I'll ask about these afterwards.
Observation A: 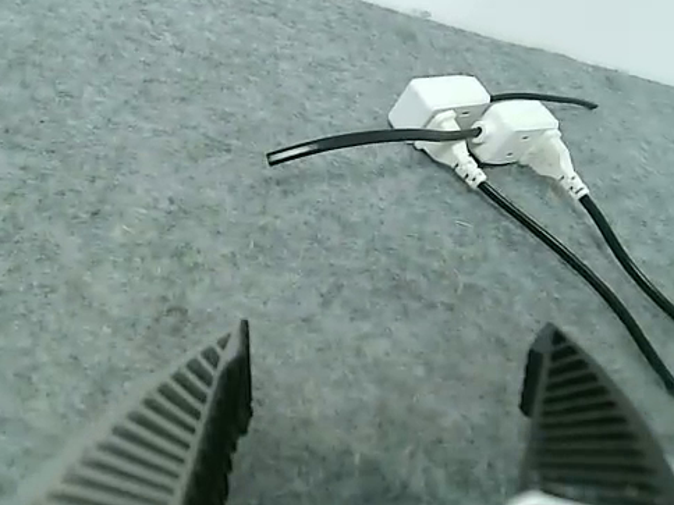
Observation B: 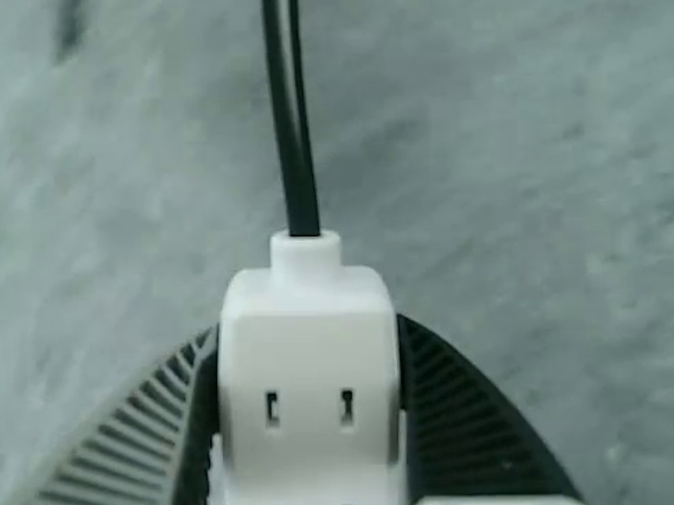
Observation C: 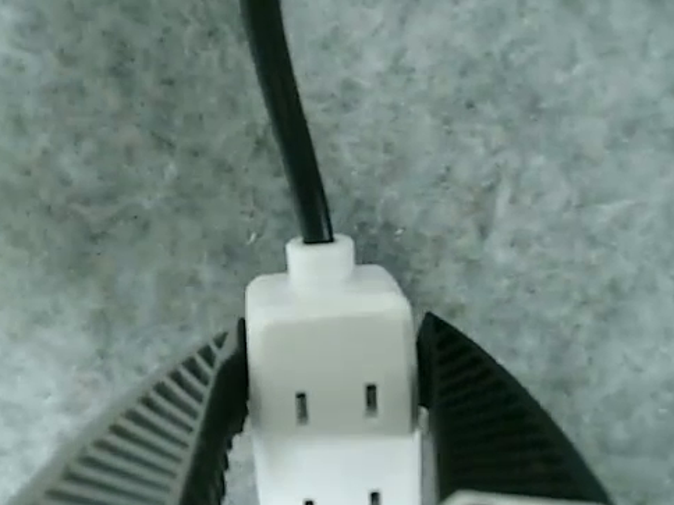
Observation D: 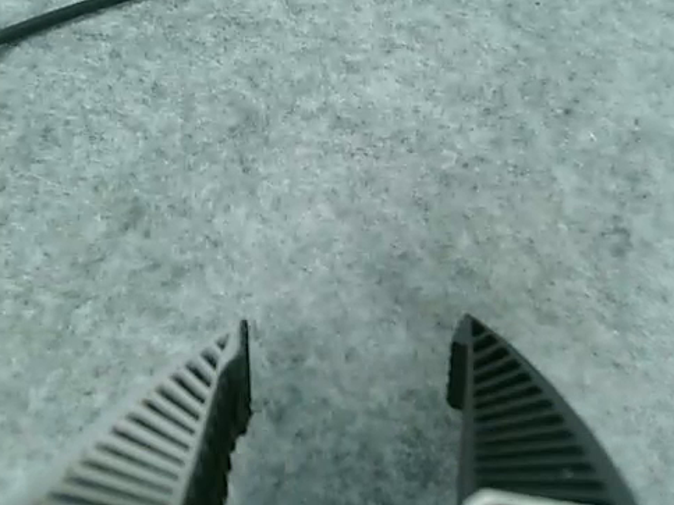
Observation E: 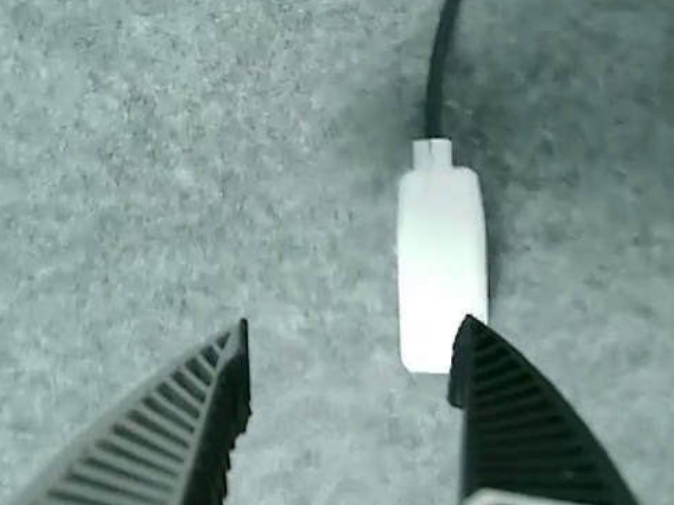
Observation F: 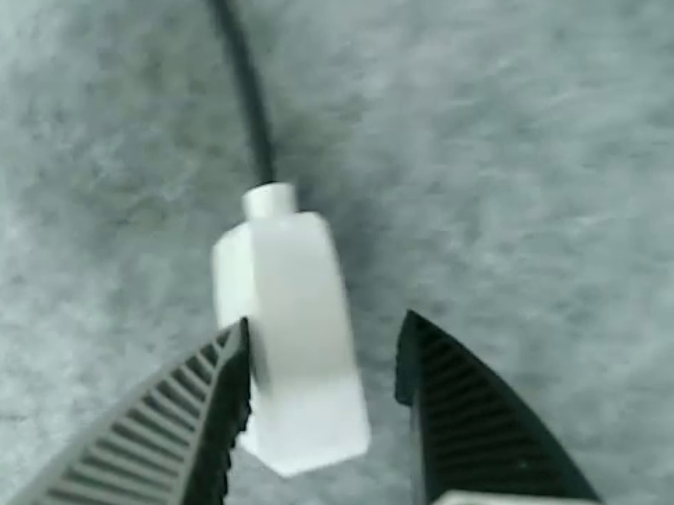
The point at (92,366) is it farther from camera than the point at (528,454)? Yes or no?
yes
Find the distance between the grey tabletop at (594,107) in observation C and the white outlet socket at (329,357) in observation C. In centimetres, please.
~6.9 centimetres
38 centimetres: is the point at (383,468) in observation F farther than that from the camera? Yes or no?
no
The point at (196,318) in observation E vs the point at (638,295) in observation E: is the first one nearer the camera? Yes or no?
no
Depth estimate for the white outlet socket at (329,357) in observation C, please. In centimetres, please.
~10.9 centimetres
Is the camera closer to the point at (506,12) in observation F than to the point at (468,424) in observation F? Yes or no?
no
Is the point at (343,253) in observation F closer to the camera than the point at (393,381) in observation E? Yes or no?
yes
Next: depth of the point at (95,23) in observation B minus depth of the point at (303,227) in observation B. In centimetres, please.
~10.5 centimetres
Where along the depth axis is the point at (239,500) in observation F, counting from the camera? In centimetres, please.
~17.0 centimetres
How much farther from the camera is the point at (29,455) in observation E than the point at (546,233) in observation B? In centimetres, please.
3.1 centimetres
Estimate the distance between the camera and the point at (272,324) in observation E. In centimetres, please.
~19.9 centimetres
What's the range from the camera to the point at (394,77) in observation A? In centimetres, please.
~37.6 centimetres
